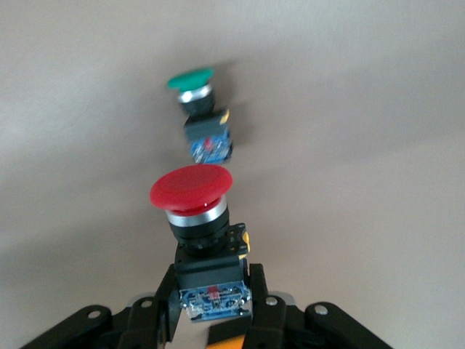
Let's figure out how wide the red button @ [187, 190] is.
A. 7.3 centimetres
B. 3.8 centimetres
B
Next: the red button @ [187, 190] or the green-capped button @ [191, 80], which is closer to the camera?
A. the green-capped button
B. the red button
B
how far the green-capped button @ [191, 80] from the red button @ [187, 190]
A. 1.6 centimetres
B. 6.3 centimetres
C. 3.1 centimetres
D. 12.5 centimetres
D
